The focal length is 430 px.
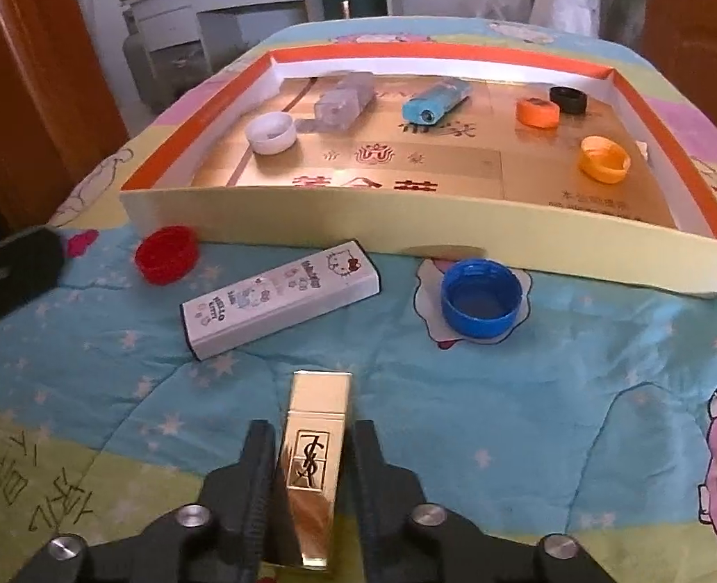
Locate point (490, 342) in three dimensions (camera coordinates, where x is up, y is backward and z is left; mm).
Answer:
(-17, -147, -47)

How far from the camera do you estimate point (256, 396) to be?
0.14 m

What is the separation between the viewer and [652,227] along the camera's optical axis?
138 millimetres

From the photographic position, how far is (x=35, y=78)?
0.693 feet

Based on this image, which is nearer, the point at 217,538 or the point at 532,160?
the point at 217,538

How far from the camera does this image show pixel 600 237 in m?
0.15

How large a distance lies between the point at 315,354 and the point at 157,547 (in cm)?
9.6

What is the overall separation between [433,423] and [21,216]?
292 mm

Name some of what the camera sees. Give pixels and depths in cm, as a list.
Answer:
- blue lighter (435, 104): 24.9 cm
- blue cap (481, 300): 15.4 cm
- white Hello Kitty box (282, 299): 15.8 cm
- gold lipstick case (313, 465): 10.7 cm
- colourful quilt (567, 403): 12.8 cm
- shallow cardboard tray (428, 226): 16.6 cm

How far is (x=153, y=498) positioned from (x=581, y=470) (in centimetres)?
13.7

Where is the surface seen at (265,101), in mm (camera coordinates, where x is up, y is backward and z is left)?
(157, -321, 73)

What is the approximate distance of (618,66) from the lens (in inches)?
15.29

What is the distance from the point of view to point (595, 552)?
0.09 meters

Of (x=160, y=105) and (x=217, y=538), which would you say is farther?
(x=160, y=105)

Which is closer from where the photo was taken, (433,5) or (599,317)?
(599,317)

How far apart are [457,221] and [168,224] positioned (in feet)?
0.44

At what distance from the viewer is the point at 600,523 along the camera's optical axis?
99 mm

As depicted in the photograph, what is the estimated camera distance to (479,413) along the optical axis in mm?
129
